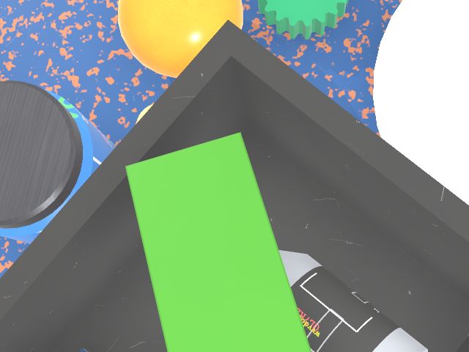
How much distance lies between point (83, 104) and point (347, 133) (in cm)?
20.3

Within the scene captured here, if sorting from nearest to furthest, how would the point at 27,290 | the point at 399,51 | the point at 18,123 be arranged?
the point at 27,290
the point at 18,123
the point at 399,51

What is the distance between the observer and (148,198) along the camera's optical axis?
28.3cm

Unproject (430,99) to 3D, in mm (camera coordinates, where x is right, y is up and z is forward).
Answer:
(117, 46, 418)

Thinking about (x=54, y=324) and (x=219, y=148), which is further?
(x=54, y=324)

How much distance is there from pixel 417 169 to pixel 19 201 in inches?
6.99

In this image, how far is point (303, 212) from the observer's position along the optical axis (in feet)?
1.364

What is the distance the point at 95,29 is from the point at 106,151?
0.383 ft

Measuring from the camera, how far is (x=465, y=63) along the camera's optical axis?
42.4 cm

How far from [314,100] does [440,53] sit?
0.152m

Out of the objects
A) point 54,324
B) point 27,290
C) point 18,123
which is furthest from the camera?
point 54,324

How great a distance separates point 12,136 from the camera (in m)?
0.326

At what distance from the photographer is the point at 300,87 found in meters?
0.309

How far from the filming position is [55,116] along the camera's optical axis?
0.327m

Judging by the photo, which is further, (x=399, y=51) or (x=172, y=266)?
(x=399, y=51)

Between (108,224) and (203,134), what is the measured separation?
6.9 cm

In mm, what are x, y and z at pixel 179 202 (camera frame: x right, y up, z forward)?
(-22, -10, 280)

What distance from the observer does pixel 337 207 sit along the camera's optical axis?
1.361 feet

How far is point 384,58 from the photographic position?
0.412 meters

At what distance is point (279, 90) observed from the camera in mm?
310

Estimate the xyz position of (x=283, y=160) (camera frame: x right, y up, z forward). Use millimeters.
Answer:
(30, 9, 423)

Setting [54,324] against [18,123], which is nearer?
[18,123]

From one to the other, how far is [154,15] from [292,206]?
0.136 m
